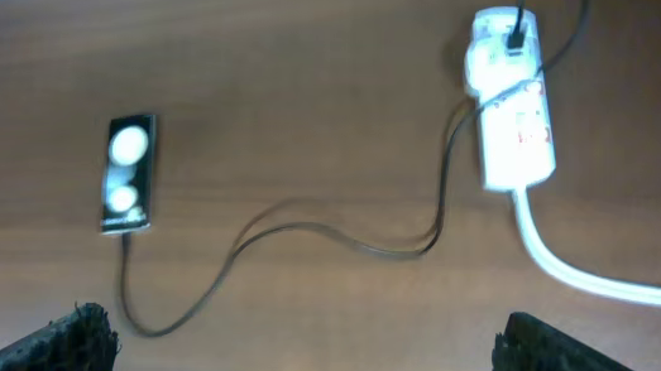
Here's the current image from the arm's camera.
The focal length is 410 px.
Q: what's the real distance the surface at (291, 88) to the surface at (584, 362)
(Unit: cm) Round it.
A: 50 cm
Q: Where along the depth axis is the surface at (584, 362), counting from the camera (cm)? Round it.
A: 7 cm
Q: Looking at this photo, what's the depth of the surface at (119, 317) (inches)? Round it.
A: 19 in
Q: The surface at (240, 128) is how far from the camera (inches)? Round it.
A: 21 in
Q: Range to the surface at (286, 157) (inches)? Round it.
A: 20 in
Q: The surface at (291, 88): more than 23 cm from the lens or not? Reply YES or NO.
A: YES
